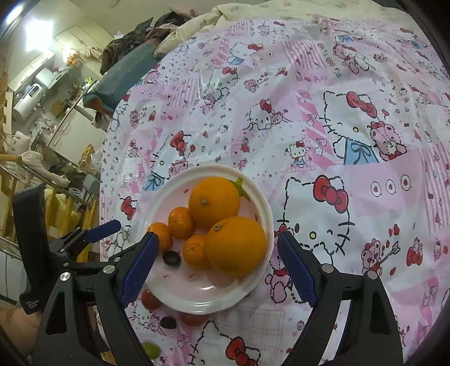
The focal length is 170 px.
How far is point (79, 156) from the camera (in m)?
1.754
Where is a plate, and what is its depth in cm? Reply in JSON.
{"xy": [185, 288], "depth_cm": 19.5}
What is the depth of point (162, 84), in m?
0.415
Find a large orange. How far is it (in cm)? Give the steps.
Pixel: (214, 201)
Edges: (190, 212), (236, 188)
Span in pixels = sqrt((236 - 190)^2 + (212 - 188)^2) = 52 px
True span: about 6.0 cm
Depth = focal length * true span / span in pixels = 170 * 6.0 / 52 = 19.6 cm
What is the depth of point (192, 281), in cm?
20.2
